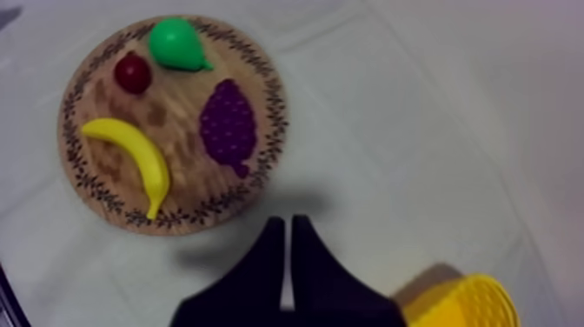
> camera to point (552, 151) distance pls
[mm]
378 millimetres
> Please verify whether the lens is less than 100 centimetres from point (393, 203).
yep
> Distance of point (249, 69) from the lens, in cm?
42.1 centimetres
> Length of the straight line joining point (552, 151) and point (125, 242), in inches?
22.2 inches
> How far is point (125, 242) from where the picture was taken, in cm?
34.2 centimetres
